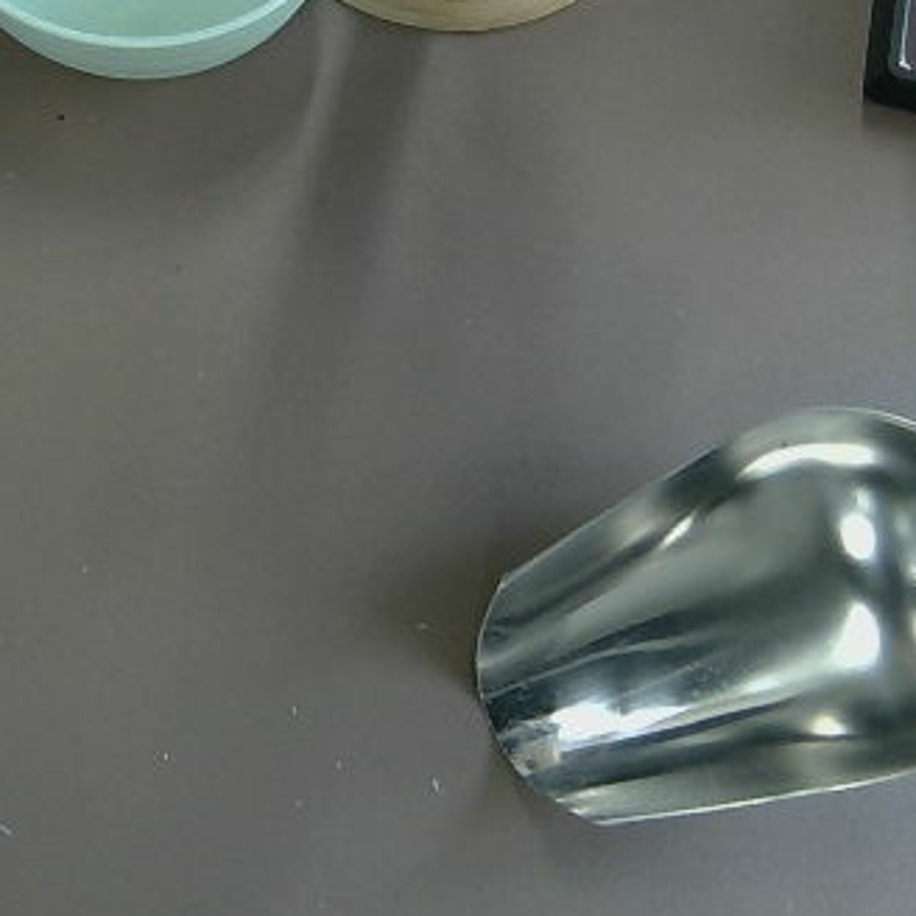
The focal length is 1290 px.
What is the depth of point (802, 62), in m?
0.45
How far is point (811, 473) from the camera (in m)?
0.36
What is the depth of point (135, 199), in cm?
41.6
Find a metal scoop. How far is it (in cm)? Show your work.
Pixel: (797, 618)
Opposite edges: (817, 411), (878, 778)
Span in pixels = √((878 - 817)² + (778 - 411)²) = 372 px
Real span ≈ 9.8 cm
Distance from the camera = focal length × real span / span in pixels = 1290 × 9.8 / 372 = 34.0 cm
